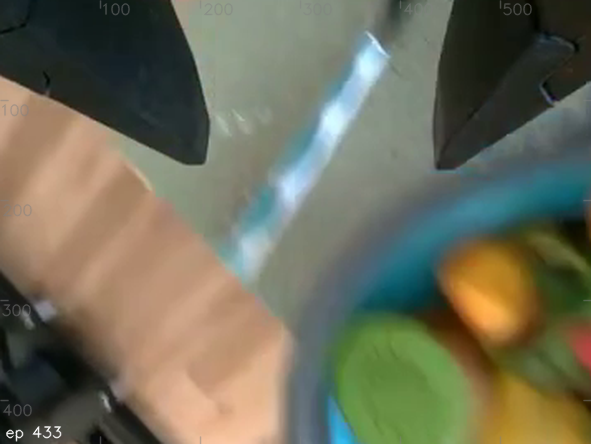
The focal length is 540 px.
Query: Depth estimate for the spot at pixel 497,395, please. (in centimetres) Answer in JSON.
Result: {"result_cm": 16.1}
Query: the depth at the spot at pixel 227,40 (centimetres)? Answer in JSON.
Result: {"result_cm": 23.1}
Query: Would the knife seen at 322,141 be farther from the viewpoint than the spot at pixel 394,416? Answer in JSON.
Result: {"result": true}
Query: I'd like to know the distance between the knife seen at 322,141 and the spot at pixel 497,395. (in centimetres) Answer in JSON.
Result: {"result_cm": 11.9}
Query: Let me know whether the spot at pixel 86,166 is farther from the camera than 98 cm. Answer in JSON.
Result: {"result": false}
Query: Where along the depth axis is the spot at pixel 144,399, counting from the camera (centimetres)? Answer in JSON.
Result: {"result_cm": 54.4}
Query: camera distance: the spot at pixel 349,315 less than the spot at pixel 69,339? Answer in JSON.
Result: {"result": true}
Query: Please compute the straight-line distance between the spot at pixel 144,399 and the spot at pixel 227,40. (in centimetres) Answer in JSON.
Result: {"result_cm": 41.7}
